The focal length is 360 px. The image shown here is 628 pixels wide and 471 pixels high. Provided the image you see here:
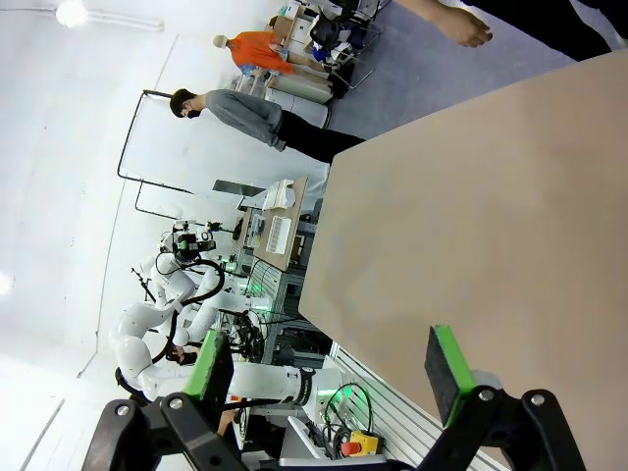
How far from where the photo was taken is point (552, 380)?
35.6cm

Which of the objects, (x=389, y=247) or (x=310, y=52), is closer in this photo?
(x=389, y=247)

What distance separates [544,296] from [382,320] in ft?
1.334

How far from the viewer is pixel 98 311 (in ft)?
12.864

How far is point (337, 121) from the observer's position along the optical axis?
4.103 metres

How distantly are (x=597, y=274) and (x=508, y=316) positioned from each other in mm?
152

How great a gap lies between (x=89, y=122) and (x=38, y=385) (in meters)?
3.160

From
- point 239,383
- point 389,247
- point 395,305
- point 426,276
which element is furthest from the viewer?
point 239,383

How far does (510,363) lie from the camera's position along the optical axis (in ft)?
1.407

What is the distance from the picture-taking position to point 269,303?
2.306m

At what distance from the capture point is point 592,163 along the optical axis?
0.363m

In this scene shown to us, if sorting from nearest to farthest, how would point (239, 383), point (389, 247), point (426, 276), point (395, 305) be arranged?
point (426, 276), point (395, 305), point (389, 247), point (239, 383)

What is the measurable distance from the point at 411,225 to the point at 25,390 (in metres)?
4.133

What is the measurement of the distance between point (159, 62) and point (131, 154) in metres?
1.303

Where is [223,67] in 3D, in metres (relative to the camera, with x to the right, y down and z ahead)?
(-1.180, -2.240, 4.060)

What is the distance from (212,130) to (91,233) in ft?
6.479

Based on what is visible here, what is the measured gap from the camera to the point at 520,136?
1.629ft

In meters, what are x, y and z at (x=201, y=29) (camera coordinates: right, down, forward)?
(-1.470, -2.743, 3.851)

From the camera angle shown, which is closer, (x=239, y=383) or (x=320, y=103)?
(x=239, y=383)

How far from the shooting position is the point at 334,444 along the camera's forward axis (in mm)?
1016

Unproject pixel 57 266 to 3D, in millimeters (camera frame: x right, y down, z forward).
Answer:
(-3275, 303, 3666)

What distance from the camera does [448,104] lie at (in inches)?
83.08

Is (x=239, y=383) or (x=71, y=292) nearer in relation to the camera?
(x=239, y=383)
